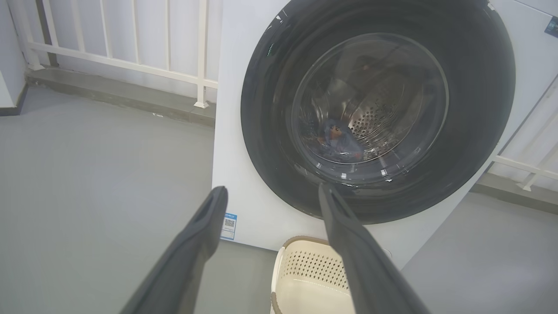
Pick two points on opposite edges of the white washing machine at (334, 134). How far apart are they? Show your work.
Physical size ~ 60.6 cm
Edges: (215, 134), (511, 134)
Apparent size = 511 - 215 = 296 px
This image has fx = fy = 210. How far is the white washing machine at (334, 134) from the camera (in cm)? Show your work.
Distance = focal length * physical size / apparent size = 210 * 60.6 / 296 = 43.0 cm
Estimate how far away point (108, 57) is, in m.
1.24
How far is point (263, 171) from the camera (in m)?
0.46
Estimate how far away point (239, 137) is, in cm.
46.2
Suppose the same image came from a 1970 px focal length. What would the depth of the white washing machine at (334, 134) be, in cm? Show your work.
Distance = focal length * physical size / apparent size = 1970 * 60.6 / 296 = 403.3 cm
